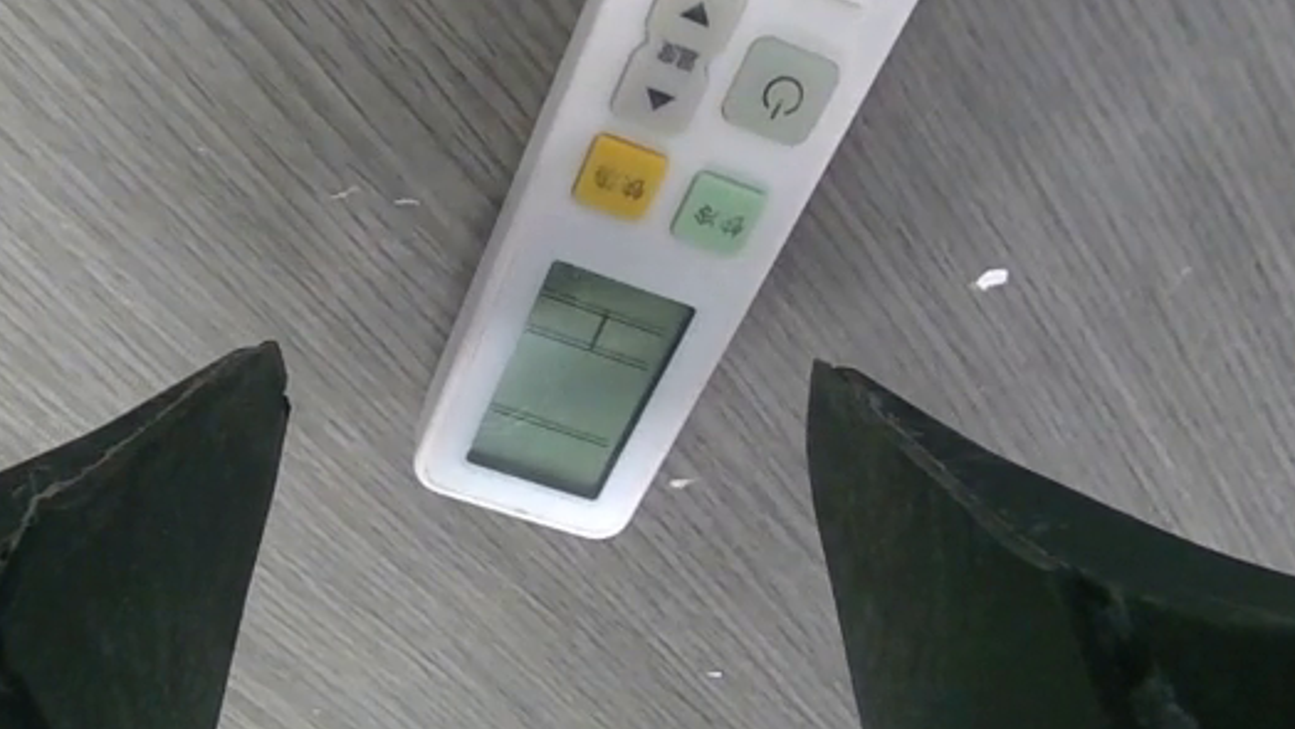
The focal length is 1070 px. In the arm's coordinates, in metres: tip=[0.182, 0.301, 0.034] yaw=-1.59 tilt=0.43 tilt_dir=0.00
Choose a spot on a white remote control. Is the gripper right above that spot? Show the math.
White remote control: at (745, 33)
Going straight down, the gripper lands at: (541, 362)
Offset right in the image: about 0.024 m
Offset up in the image: about 0.048 m
Image right, in the arm's axes = (cos(yaw), sin(yaw)) = (cos(-1.59), sin(-1.59)) = (-0.019, -1.000)
Image up, in the arm's axes = (-sin(yaw), cos(yaw)) = (1.000, -0.019)
Move = offset right * image right + offset up * image up = 0.024 * (-0.019, -1.000) + 0.048 * (1.000, -0.019) = (0.048, -0.025) m
Goal = tip + move = (0.182, 0.301) + (0.048, -0.025) = (0.230, 0.276) m
Length of the move = sqrt(0.048^2 + (-0.025)^2) = 0.054 m
Lined up (within 0.02 m)? 0.054 >= 0.02, so no
